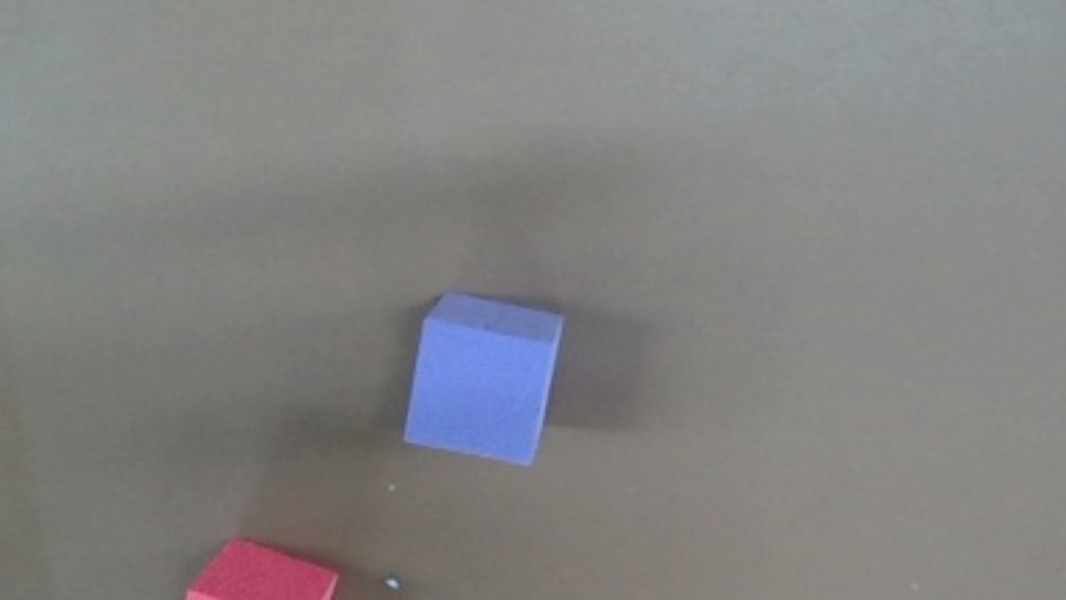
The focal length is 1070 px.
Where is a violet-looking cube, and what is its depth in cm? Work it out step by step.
Position in the image: (483, 372)
Edges: (469, 452), (497, 300)
Size in the image = √((497 − 469)² + (452 − 300)²) = 155 px
Actual size ≈ 7.5 cm
Depth = focal length × actual size ÷ size in the image = 1070 × 7.5 ÷ 155 = 51.8 cm
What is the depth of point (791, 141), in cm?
51.0
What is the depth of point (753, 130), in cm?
50.9
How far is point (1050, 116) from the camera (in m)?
0.503
